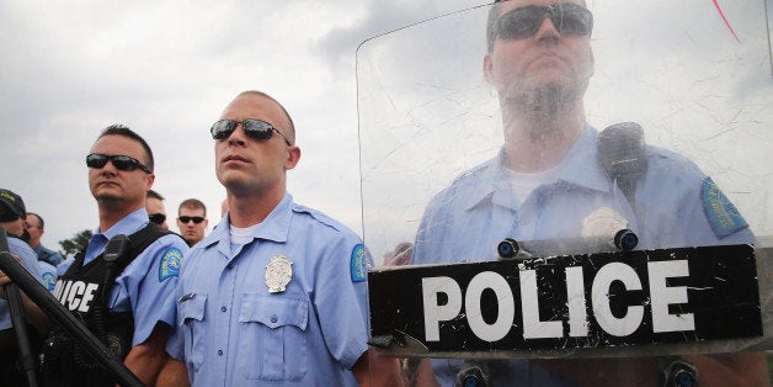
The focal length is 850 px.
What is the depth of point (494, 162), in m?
1.276
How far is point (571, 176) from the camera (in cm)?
124.3
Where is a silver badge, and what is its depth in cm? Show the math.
Pixel: (603, 223)
Edge pixels: (581, 229), (625, 218)
Size in pixels = √((625 − 581)² + (229 − 218)²) = 45 px
Real size ≈ 6.5 cm
Distance from the camera = focal length × real size ÷ size in pixels = 850 × 6.5 ÷ 45 = 122.8 cm
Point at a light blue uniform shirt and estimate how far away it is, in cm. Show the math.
Pixel: (575, 206)
Edge pixels: (422, 218), (728, 201)
Size in pixels = √((728 − 422)² + (218 − 201)²) = 306 px
Real size ≈ 44.4 cm
Distance from the camera = focal length × real size ÷ size in pixels = 850 × 44.4 ÷ 306 = 123.3 cm
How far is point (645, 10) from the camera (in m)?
1.224
